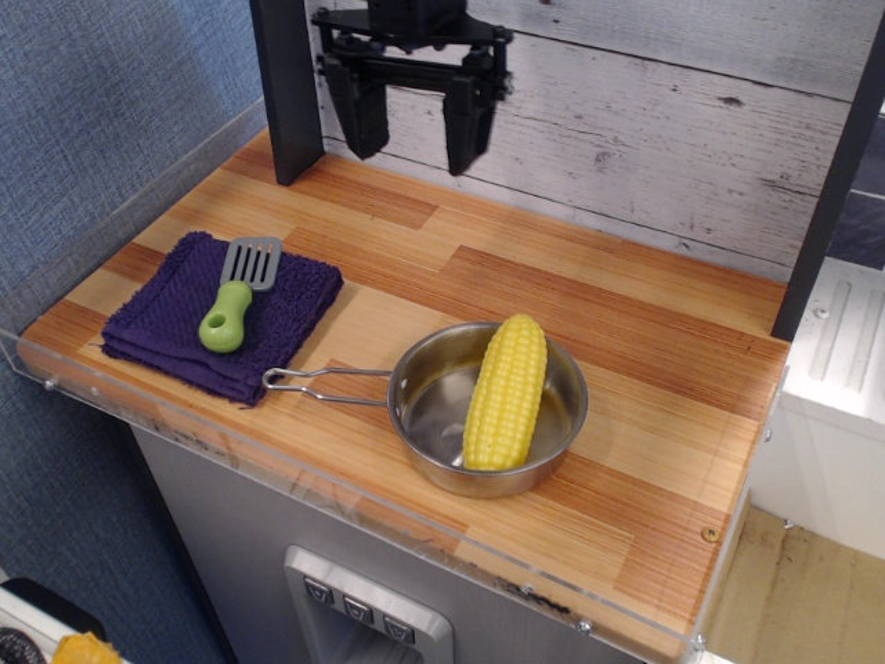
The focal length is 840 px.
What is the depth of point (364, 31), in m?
0.384
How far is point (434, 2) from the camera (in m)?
0.375
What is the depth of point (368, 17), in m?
0.378
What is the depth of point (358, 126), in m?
0.418
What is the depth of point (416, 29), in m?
0.370
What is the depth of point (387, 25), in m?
0.376
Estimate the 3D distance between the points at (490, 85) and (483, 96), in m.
0.007
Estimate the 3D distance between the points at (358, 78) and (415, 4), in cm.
5.5
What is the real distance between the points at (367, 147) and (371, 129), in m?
0.009
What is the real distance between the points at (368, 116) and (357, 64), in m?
0.029
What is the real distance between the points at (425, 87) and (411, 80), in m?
0.008
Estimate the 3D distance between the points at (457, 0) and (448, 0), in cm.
0.9
